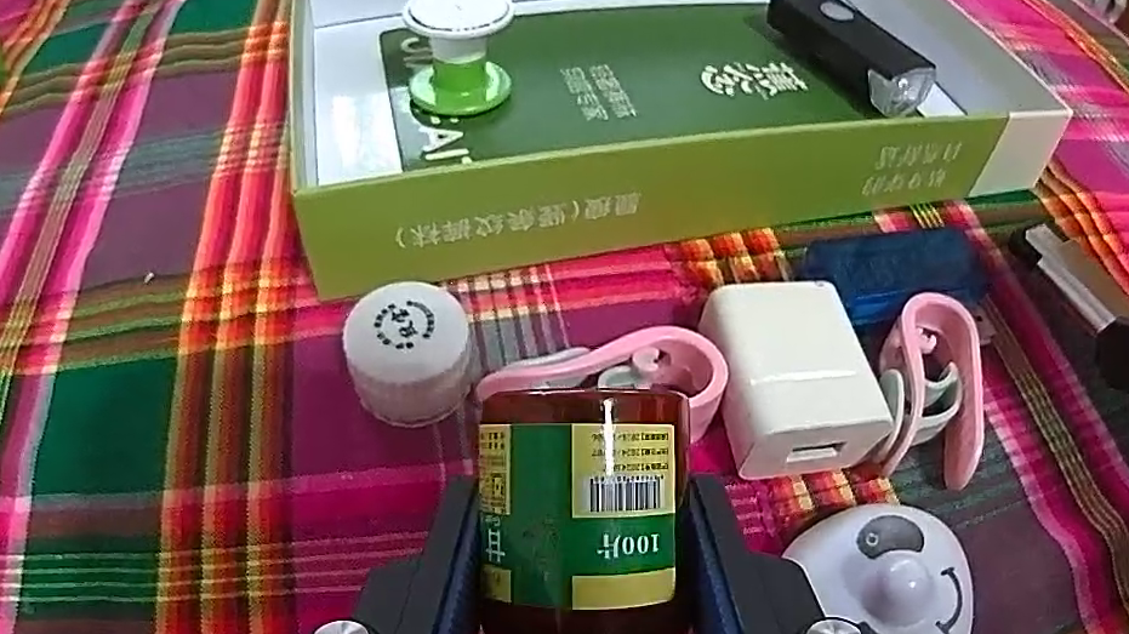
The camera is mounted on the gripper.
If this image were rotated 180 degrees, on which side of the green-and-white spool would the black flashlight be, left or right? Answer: left
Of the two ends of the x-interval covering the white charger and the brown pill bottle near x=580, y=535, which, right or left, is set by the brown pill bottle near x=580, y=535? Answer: left
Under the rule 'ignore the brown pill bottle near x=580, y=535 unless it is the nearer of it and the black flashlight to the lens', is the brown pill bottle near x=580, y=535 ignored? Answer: no
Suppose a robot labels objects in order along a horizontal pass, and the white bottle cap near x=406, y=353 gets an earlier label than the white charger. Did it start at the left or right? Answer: left
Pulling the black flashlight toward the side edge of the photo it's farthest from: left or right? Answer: left
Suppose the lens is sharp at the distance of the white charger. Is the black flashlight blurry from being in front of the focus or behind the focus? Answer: behind the focus
